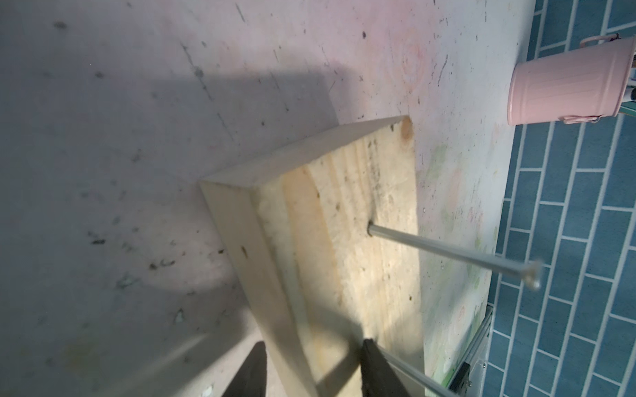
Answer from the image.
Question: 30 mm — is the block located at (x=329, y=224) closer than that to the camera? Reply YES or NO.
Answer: NO

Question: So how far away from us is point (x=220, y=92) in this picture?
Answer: The z-distance from the camera to point (x=220, y=92) is 84 mm.

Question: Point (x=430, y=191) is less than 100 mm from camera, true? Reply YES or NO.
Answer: NO

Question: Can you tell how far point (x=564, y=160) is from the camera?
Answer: Point (x=564, y=160) sits 471 mm from the camera.

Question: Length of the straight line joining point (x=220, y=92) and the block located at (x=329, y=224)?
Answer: The distance from point (x=220, y=92) to the block located at (x=329, y=224) is 58 mm.

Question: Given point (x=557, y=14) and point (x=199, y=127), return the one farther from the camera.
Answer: In this photo, of point (x=557, y=14) and point (x=199, y=127), the more distant one is point (x=557, y=14).

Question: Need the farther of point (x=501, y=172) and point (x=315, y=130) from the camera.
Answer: Of point (x=501, y=172) and point (x=315, y=130), the one with the larger depth is point (x=501, y=172).

